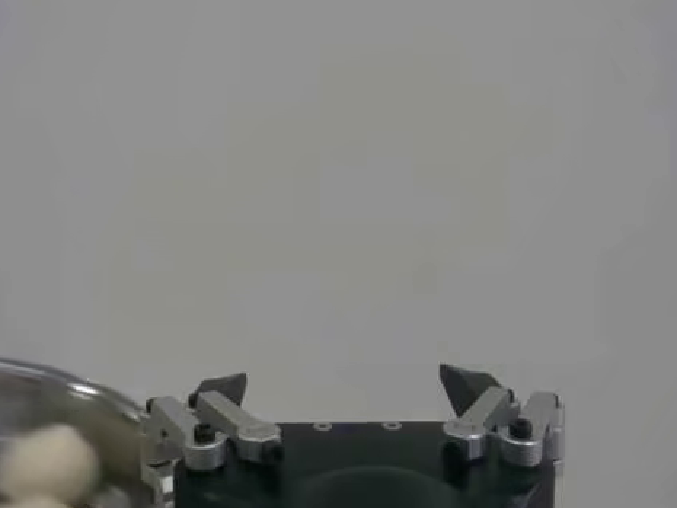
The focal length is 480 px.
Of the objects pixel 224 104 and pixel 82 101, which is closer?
pixel 224 104

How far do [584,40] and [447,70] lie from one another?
14.8cm

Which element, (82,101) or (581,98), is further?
(82,101)

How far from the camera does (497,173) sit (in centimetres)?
54.2

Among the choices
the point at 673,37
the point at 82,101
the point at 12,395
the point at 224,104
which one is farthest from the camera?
the point at 82,101

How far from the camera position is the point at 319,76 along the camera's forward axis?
0.65 metres

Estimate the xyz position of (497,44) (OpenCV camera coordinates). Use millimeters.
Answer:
(184, -244, 569)

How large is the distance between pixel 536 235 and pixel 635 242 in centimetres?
9.2

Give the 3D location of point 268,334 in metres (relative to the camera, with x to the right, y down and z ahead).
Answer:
(-0.091, 0.103, 0.614)

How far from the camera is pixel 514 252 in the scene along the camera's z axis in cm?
52.0

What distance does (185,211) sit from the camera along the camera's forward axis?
0.70m

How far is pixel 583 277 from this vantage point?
19.48 inches

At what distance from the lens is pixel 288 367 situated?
59.4cm

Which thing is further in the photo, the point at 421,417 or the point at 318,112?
the point at 318,112

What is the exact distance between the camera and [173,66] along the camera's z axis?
753 mm

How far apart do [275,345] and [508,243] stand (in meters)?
0.30

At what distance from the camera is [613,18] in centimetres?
52.8

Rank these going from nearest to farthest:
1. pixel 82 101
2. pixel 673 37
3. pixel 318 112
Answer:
pixel 673 37 < pixel 318 112 < pixel 82 101

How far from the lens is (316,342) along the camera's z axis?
58.8 cm

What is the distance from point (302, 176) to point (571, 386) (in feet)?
1.30

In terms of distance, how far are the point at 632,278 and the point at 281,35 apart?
1.779 feet

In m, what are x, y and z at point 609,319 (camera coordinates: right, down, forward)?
(0.269, 0.065, 0.481)

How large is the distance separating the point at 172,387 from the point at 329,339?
9.50 inches
